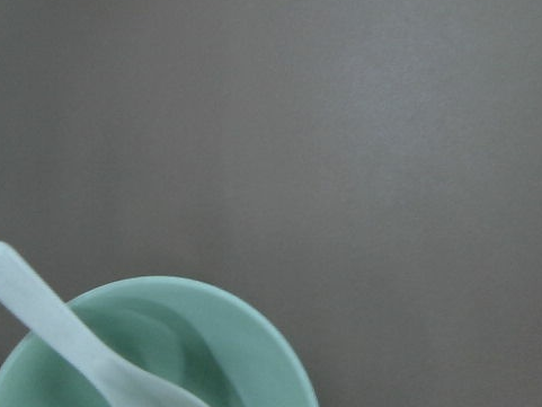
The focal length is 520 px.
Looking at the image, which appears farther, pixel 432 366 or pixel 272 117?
pixel 272 117

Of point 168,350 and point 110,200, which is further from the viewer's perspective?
point 110,200

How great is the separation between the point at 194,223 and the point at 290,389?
0.370 ft

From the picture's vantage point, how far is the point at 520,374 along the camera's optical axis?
0.262 meters

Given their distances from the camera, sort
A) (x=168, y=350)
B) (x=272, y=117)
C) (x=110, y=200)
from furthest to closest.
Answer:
(x=272, y=117)
(x=110, y=200)
(x=168, y=350)

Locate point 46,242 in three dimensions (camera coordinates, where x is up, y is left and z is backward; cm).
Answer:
(-2.2, 12.3, -28.3)

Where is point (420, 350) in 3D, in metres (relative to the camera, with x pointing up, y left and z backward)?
(-0.074, -0.076, -0.266)

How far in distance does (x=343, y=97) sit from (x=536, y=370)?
18.3 centimetres

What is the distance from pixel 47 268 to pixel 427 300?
0.666 feet

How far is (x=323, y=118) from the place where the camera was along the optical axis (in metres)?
0.315

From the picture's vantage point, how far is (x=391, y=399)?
257 mm

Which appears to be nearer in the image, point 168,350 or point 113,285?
point 113,285

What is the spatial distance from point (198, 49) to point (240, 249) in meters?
0.136

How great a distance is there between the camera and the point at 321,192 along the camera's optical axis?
29.7cm

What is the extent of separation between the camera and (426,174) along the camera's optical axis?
0.303 m

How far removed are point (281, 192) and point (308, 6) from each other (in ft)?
0.443

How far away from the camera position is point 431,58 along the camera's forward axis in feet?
1.090

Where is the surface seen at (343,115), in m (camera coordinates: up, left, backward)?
(0.053, -0.043, -0.316)

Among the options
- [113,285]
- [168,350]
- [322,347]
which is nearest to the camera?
[113,285]

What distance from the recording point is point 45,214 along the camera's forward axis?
0.289 metres

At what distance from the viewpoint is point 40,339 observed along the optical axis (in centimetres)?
21.1

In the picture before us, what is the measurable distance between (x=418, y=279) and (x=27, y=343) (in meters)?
0.192

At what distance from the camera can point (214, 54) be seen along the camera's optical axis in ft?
1.086
